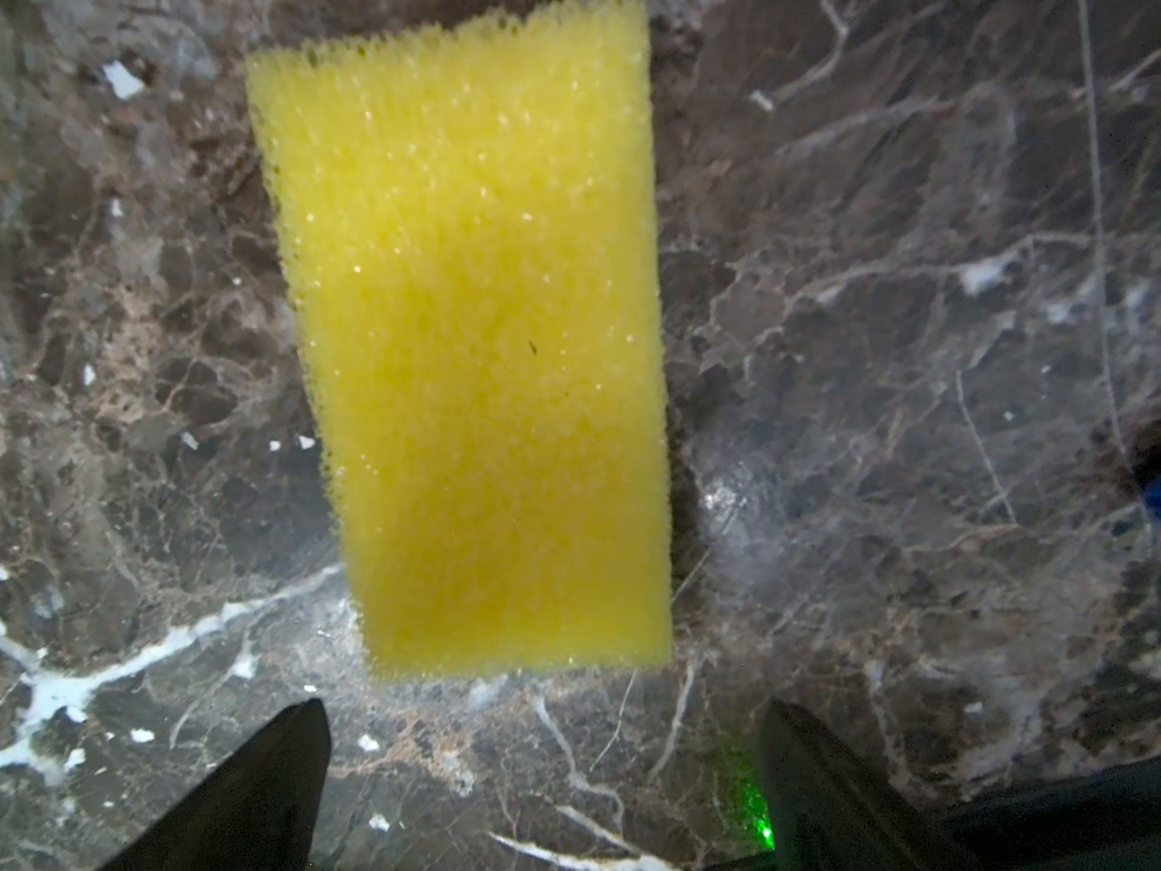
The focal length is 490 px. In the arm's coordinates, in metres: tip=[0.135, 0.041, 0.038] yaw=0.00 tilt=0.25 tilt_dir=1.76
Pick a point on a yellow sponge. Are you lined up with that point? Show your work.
Yellow sponge: at (456, 152)
Going straight down, the gripper lands at: (548, 625)
Error right in the picture ≈ -0.020 m
Error up in the picture ≈ 0.104 m
Picture right, in the arm's axes = (cos(yaw), sin(yaw)) = (cos(0.00), sin(0.00)) = (1.000, 0.000)
Picture up, in the arm's axes = (-sin(yaw), cos(yaw)) = (0.000, 1.000)
Move = error right × picture right + error up × picture up = -0.020 × (1.000, 0.000) + 0.104 × (0.000, 1.000) = (-0.020, 0.104) m
Goal = tip + move = (0.135, 0.041) + (-0.020, 0.104) = (0.115, 0.145) m
Distance to move = √((-0.020)² + 0.104²) = 0.106 m
Lined up (within 0.02 m)? 0.106 ≥ 0.02, so no
